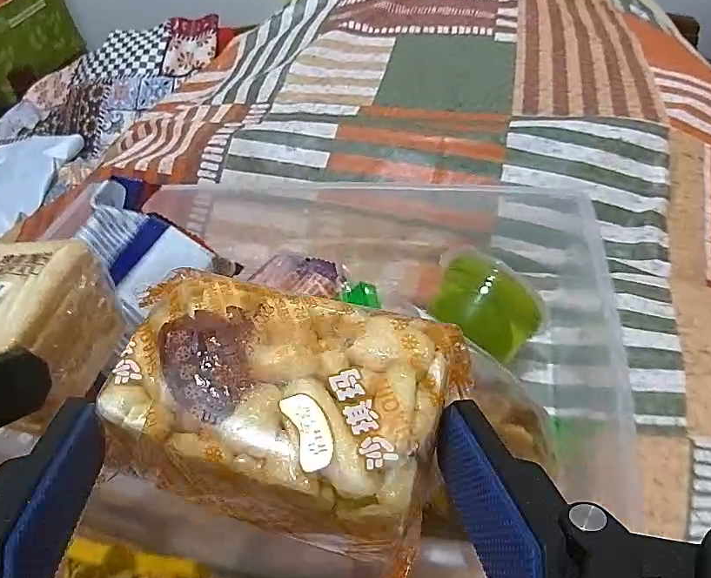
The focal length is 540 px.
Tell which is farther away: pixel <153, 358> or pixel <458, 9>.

pixel <458, 9>

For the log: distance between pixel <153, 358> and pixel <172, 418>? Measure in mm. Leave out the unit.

16

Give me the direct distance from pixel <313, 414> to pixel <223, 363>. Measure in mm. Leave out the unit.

23

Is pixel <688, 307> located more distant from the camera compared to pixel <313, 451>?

Yes

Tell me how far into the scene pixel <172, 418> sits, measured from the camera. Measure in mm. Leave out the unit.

104

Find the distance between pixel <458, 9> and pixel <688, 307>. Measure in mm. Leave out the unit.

350

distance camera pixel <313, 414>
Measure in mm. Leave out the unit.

103

